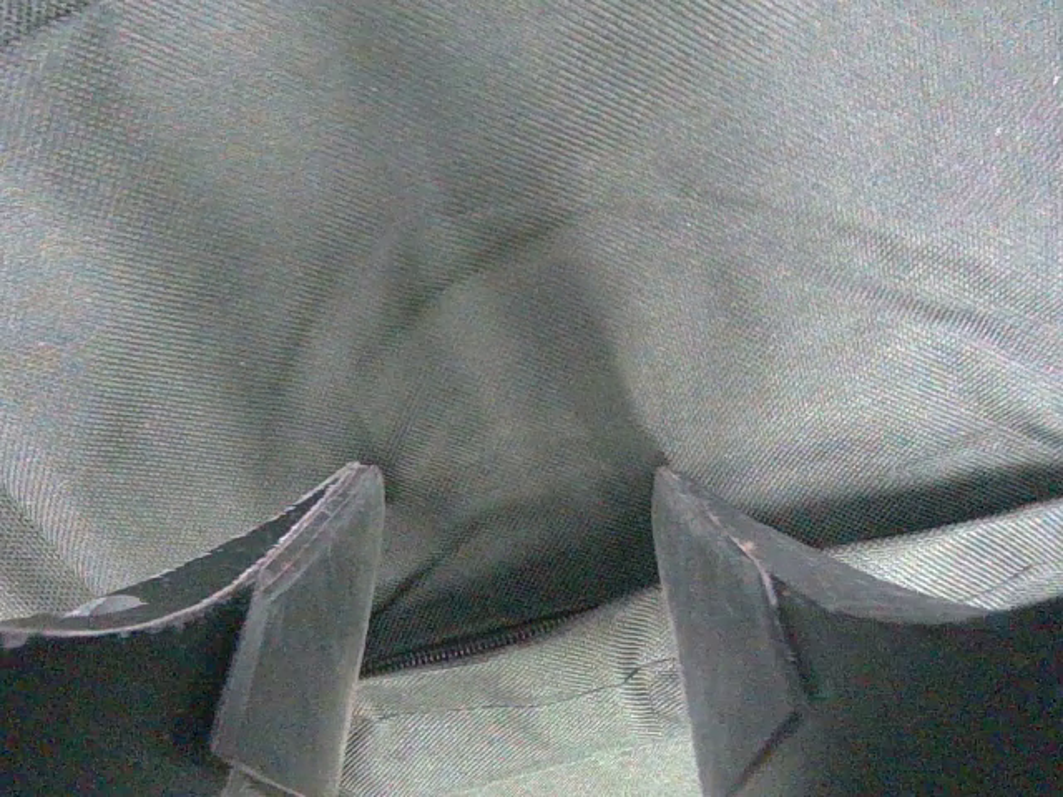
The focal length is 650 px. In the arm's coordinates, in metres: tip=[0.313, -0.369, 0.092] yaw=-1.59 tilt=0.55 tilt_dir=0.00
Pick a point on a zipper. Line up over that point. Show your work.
Zipper: pixel (462, 648)
Where the gripper would land: (518, 481)
Gap right in the image ~ -0.013 m
Gap up in the image ~ -0.039 m
Image right, in the arm's axes = (cos(yaw), sin(yaw)) = (cos(-1.59), sin(-1.59)) = (-0.019, -1.000)
Image up, in the arm's axes = (-sin(yaw), cos(yaw)) = (1.000, -0.019)
Move = gap right * image right + gap up * image up = -0.013 * (-0.019, -1.000) + (-0.039) * (1.000, -0.019) = (-0.039, 0.014) m
Goal = tip + move = (0.313, -0.369) + (-0.039, 0.014) = (0.274, -0.355) m
Length of the move = sqrt((-0.039)**2 + 0.014**2) = 0.041 m
Lined up already (within 0.02 m)? 0.041 >= 0.02, so no
